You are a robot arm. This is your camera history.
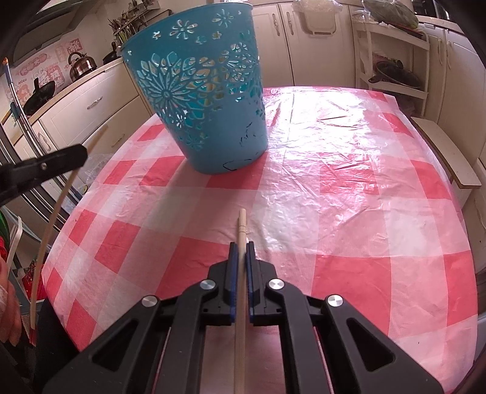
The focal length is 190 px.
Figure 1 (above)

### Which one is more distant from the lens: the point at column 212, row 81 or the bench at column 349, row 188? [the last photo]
bench at column 349, row 188

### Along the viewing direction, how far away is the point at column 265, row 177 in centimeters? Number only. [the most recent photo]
17.4

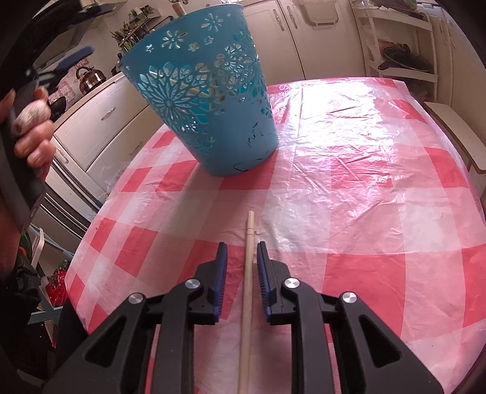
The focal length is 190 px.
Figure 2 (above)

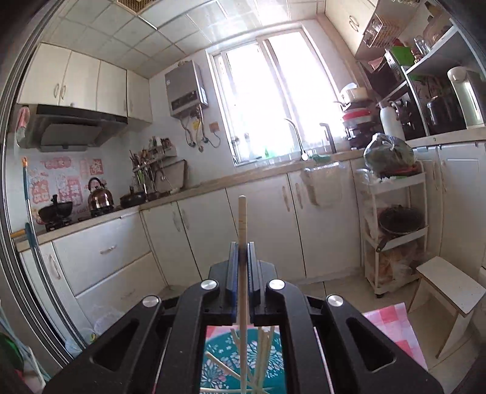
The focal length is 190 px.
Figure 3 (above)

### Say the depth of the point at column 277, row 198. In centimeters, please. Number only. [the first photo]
15.5

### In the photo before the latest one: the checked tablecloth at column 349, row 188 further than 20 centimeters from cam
no

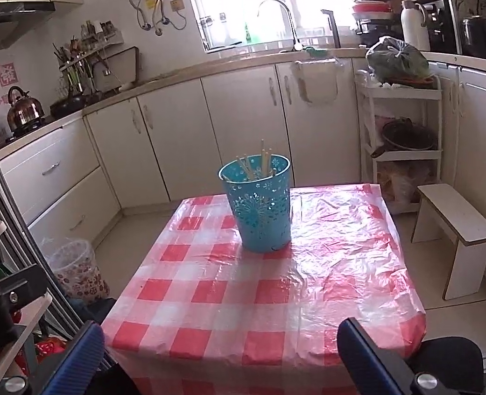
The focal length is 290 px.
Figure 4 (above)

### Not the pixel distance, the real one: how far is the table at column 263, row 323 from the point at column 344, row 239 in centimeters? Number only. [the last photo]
24.3

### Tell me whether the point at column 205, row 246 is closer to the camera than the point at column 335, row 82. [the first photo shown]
yes

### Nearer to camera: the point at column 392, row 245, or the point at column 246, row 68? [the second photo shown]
point at column 392, row 245

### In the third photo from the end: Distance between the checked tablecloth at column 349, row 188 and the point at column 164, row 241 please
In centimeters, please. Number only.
17.6

